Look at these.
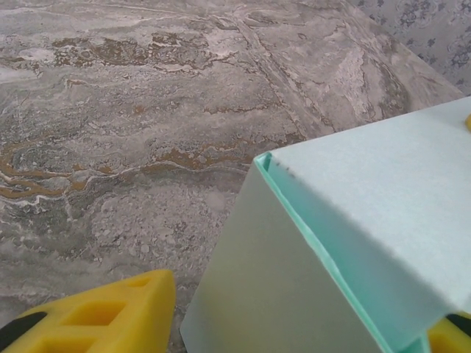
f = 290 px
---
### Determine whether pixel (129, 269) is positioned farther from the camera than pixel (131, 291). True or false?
true

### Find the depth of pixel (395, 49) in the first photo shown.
The depth is 45 centimeters.

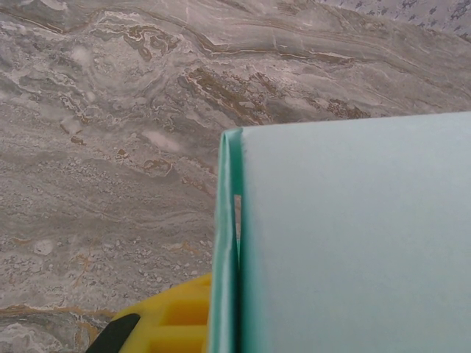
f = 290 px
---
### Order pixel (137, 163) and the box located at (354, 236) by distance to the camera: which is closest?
The box located at (354, 236) is nearer.

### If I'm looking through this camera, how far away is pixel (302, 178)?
I'd estimate 7 centimeters.

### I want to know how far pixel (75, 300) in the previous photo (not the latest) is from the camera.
Pixel (75, 300) in the previous photo (not the latest) sits about 7 centimeters away.

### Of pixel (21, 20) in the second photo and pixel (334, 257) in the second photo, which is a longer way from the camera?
The more distant is pixel (21, 20) in the second photo.

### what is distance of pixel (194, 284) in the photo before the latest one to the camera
That's 14 centimeters.

